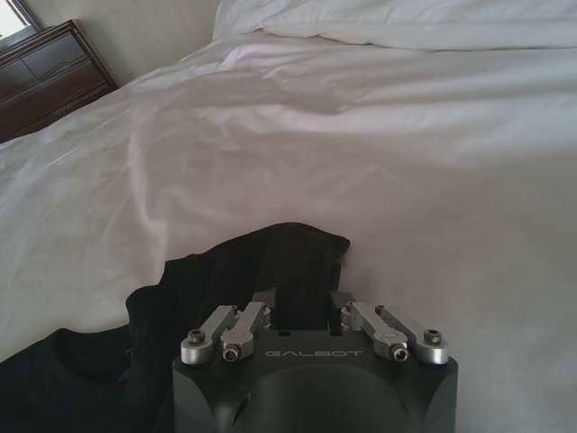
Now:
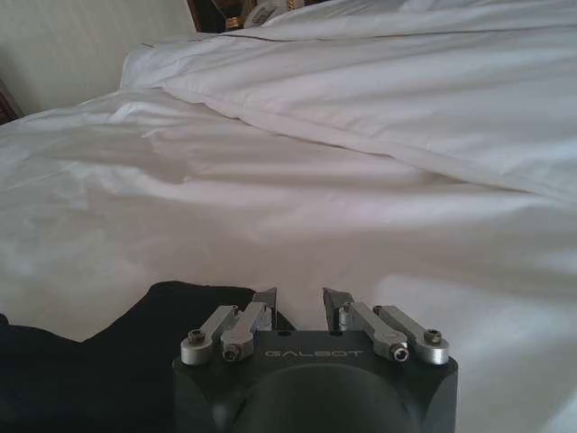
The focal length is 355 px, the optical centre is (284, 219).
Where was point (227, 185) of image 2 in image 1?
[400, 108]
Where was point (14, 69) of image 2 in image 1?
[108, 41]
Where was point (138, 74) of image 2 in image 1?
[235, 19]
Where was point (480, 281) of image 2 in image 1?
out of view
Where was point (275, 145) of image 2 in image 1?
[439, 61]
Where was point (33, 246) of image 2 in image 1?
[201, 188]
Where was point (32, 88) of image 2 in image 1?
[125, 57]
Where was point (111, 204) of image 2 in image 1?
[262, 143]
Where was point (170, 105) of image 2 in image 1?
[283, 42]
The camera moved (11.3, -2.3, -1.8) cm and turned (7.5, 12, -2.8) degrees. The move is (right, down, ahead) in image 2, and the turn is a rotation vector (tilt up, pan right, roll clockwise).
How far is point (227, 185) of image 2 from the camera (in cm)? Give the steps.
In image 1: (400, 108)
Lens distortion: small
Without the rotation = (400, 108) rotated by (-7.5, -12, 2.8) degrees = (323, 165)
Disparity in x = 323 − 227 = 96 px
Pixels from centre = 323 − 284 = 39 px
Depth = (focal length × move right − pixels from centre × move ahead) ÷ disparity = (355 × 11.3 − 39 × (-1.8)) ÷ 96 = (4011.5 − (-70.2)) ÷ 96 = 4081.7 ÷ 96 = 42.5 cm
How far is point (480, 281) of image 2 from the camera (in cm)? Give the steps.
In image 1: out of view, so can't triangulate
Depth by eye ≈ 22.5 cm
